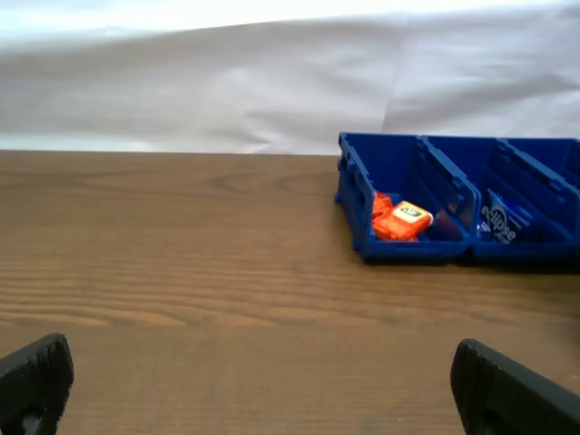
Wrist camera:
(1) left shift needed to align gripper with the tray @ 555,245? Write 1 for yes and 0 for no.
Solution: 0
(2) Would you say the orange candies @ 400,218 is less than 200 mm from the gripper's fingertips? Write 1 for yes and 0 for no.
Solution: 0
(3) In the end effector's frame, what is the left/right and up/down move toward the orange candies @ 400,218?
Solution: right by 132 mm, down by 109 mm
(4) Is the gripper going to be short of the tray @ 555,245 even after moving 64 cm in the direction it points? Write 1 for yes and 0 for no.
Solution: 0
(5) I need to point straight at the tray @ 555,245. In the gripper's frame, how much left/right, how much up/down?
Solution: right by 270 mm, down by 116 mm
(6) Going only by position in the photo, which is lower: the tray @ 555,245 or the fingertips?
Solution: the fingertips
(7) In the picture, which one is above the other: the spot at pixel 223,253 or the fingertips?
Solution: the spot at pixel 223,253
